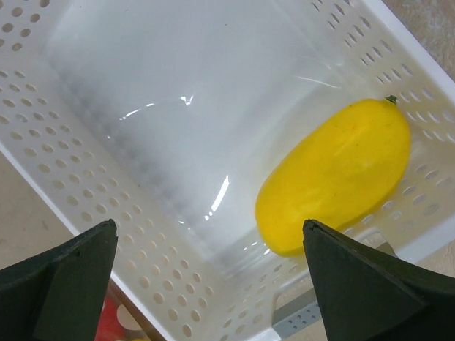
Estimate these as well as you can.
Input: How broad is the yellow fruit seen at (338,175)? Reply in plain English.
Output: Side to side, the width of the yellow fruit seen at (338,175) is about 59 millimetres.
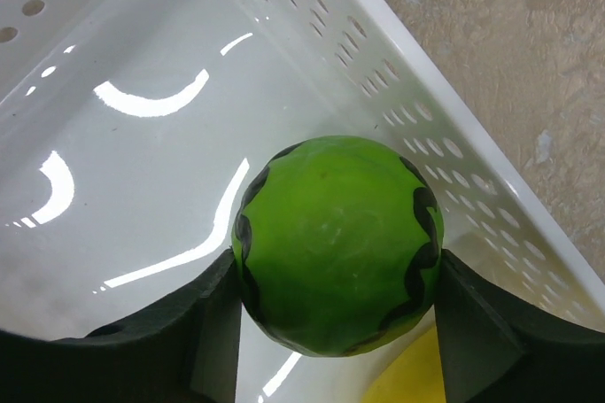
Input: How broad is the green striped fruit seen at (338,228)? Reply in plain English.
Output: Side to side, the width of the green striped fruit seen at (338,228) is about 65 millimetres.
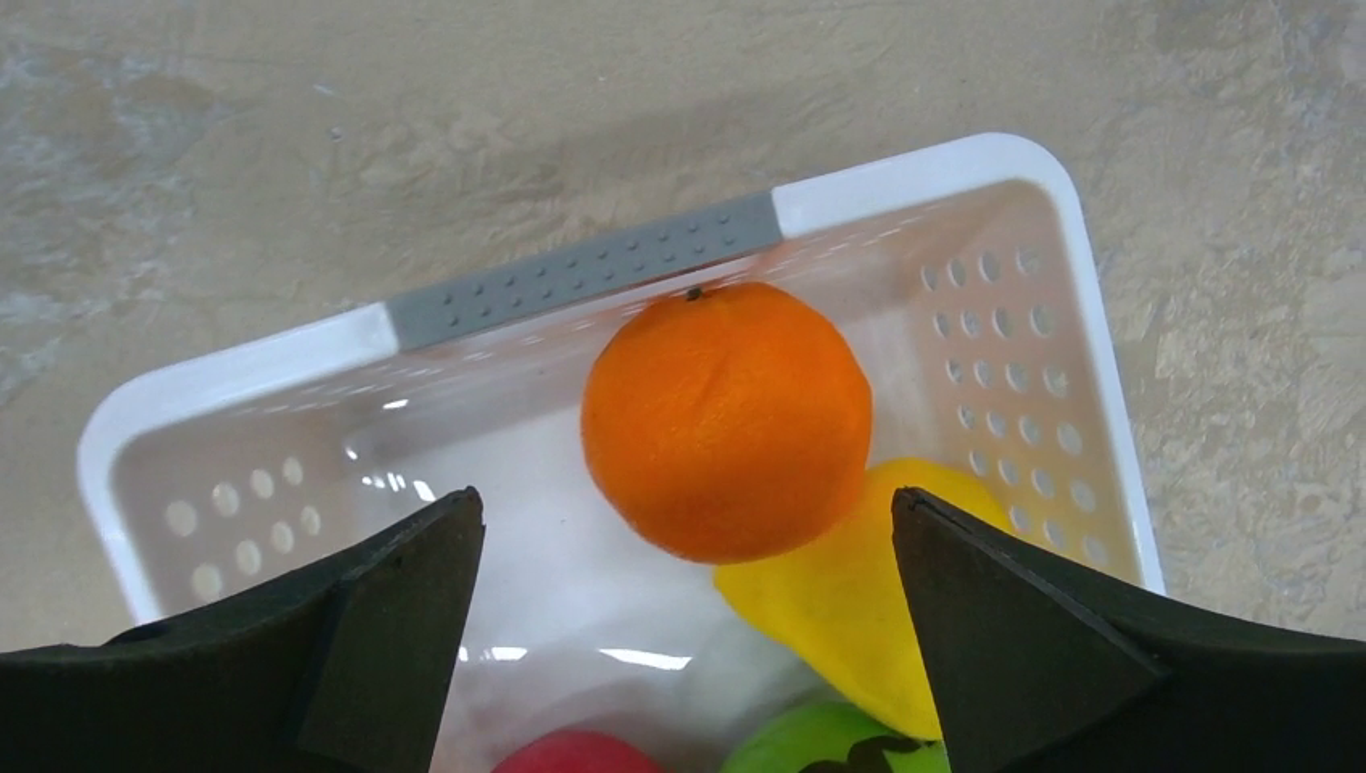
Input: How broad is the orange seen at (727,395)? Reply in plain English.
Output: Side to side, the width of the orange seen at (727,395) is about 71 millimetres.
